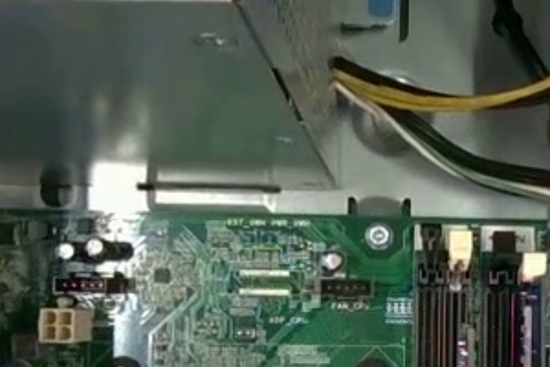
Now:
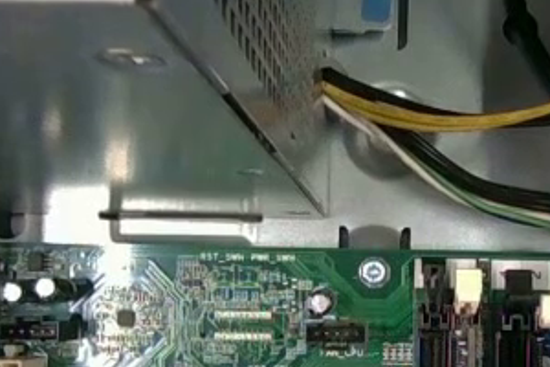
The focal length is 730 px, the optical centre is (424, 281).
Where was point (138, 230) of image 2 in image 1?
[171, 199]
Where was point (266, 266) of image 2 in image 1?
[285, 231]
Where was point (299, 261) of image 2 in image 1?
[314, 226]
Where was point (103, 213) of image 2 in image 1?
[141, 185]
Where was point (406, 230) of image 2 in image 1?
[406, 200]
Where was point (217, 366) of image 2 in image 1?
[241, 317]
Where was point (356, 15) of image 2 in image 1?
[364, 11]
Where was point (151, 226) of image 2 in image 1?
[183, 196]
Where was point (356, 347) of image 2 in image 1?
[363, 301]
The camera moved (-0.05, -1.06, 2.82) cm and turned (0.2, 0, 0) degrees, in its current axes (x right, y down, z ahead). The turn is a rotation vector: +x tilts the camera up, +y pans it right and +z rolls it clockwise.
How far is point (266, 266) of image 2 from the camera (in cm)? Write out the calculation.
In image 1: (285, 231)
Lens distortion: small
Corrected for the turn = (285, 231) rotated by (-0.2, 0, 0) degrees = (285, 234)
Parallax in y = 234 - 266 = -32 px
Pixels from centre = 234 - 281 = -47 px
Depth = (focal length * move down - pixels from centre * move ahead) / parallax = (730 * (-1.06) - (-47) * 2.82) / (-32) = (-773.8 - (-132.54)) / (-32) = -641.26 / (-32) = 20.0 cm
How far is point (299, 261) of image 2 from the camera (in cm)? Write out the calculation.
In image 1: (314, 226)
Lens distortion: small
Corrected for the turn = (314, 226) rotated by (-0.2, 0, 0) degrees = (314, 229)
Parallax in y = 229 - 261 = -32 px
Pixels from centre = 229 - 281 = -52 px
Depth = (focal length * move down - pixels from centre * move ahead) / parallax = (730 * (-1.06) - (-52) * 2.82) / (-32) = (-773.8 - (-146.64)) / (-32) = -627.16 / (-32) = 19.6 cm
